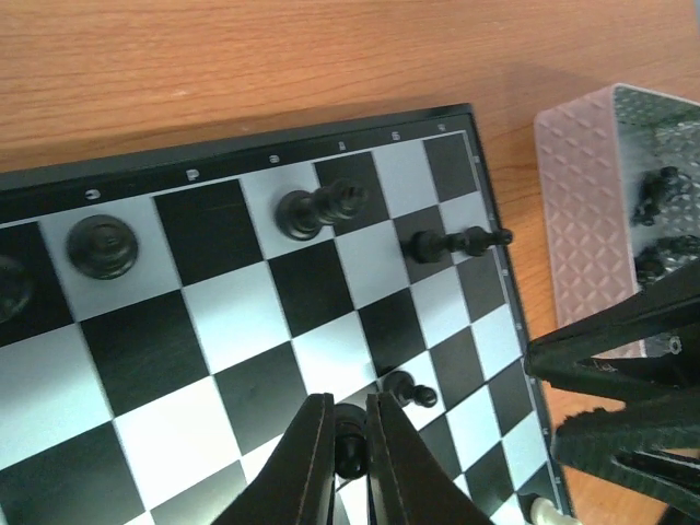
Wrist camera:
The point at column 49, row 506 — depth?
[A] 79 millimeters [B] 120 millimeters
[B] 120 millimeters
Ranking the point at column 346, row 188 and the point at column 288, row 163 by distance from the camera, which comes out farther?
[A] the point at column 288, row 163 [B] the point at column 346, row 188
[A] the point at column 288, row 163
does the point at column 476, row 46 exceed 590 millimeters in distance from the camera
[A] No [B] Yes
[A] No
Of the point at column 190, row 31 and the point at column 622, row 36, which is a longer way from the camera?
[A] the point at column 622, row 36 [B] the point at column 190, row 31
[A] the point at column 622, row 36
